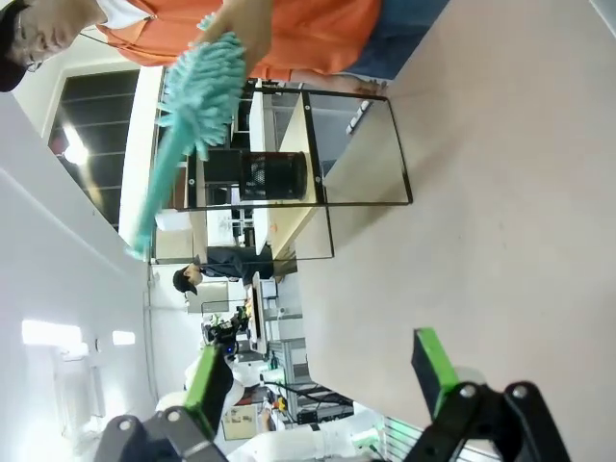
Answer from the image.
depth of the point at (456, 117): 0.473 m
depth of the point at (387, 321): 0.763 m
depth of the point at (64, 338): 2.531 m
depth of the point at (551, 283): 0.310 m
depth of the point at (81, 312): 2.984 m
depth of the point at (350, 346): 0.974 m
